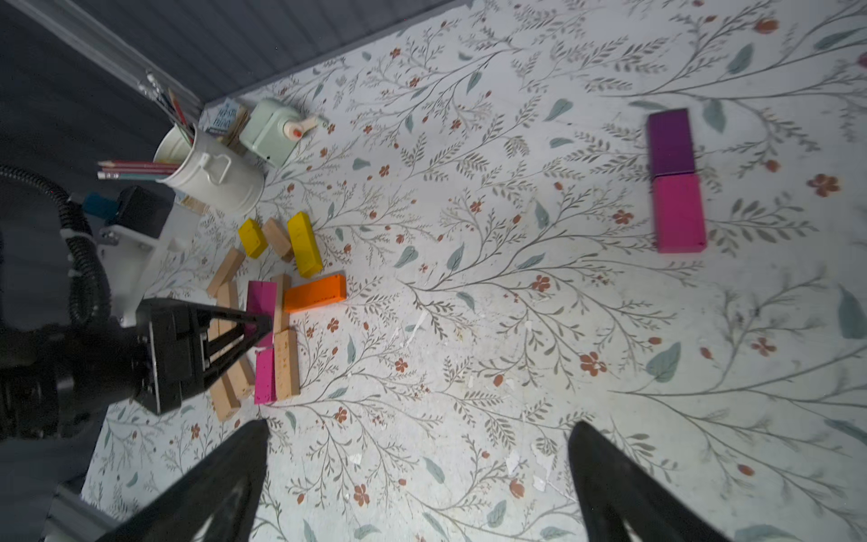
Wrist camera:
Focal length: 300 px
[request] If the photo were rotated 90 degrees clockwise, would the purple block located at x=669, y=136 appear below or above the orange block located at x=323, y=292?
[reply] Below
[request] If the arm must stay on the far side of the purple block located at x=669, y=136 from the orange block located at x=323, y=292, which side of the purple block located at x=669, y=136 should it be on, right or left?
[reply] Right
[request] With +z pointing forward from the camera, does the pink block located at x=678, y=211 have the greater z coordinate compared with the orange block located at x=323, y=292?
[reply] No
